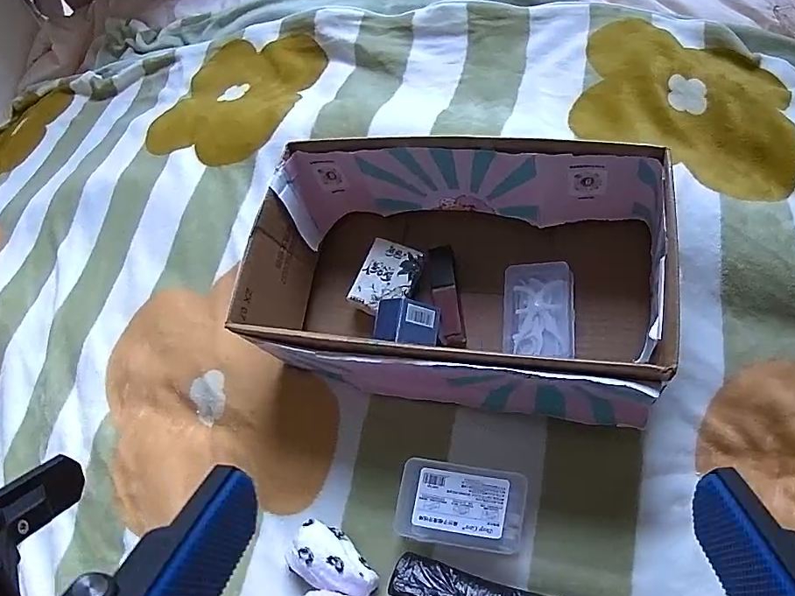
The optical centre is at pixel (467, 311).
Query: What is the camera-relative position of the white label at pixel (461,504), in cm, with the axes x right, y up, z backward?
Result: [-0.6, -12.3, -34.8]
